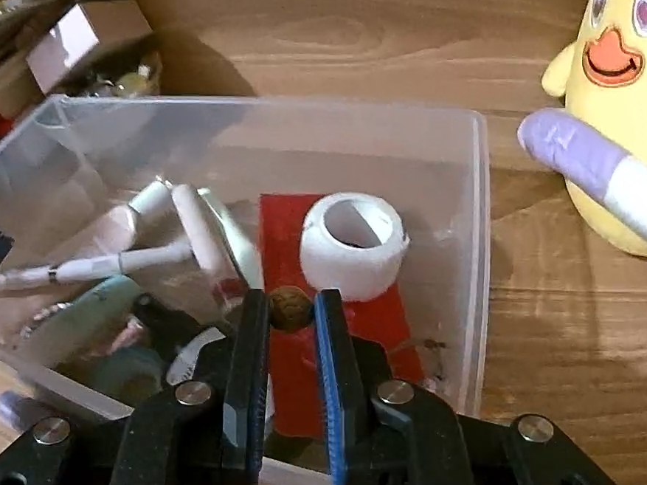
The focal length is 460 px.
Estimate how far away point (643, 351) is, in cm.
15.6
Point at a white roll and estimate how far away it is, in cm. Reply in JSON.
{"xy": [353, 224], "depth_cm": 17.9}
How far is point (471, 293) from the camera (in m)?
0.12
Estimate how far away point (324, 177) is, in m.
0.24
